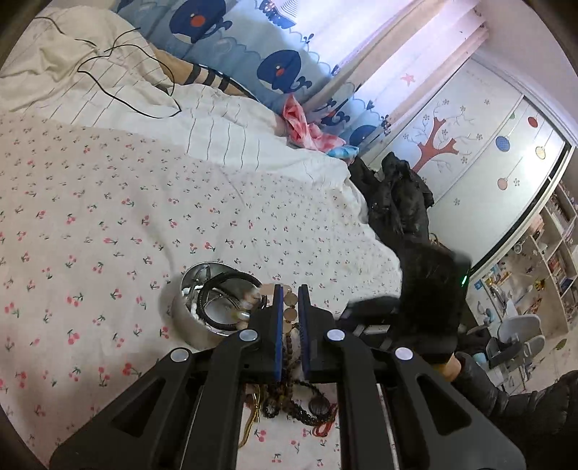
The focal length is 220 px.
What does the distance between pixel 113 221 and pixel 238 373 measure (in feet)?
0.88

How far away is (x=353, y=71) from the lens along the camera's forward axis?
0.83 meters

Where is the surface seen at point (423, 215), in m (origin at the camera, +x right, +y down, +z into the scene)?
(0.692, -0.104, 0.973)

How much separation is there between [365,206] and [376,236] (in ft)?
0.49

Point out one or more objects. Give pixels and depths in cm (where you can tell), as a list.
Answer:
- wardrobe (488,145)
- white quilt (217,119): 52.9 cm
- dark jacket (397,195): 96.1 cm
- cherry-print bedsheet (108,217): 21.6 cm
- thin black cable (115,97)
- round metal tin (188,318): 19.4 cm

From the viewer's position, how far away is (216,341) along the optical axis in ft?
0.65

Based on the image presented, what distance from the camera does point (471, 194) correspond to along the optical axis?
3.925 ft

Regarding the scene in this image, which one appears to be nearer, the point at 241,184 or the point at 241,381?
the point at 241,381

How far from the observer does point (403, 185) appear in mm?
989

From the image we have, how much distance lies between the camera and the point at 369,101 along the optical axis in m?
1.09

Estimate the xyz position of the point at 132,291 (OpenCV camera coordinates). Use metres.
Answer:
(-0.154, 0.055, 0.178)

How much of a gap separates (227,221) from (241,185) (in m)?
0.12

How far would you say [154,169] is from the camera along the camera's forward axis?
0.32 m

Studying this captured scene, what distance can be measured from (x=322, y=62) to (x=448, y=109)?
1262mm

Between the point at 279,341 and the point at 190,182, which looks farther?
the point at 190,182

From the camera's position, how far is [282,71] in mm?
832

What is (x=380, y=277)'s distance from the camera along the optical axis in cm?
65.5

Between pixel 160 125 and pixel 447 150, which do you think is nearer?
pixel 160 125
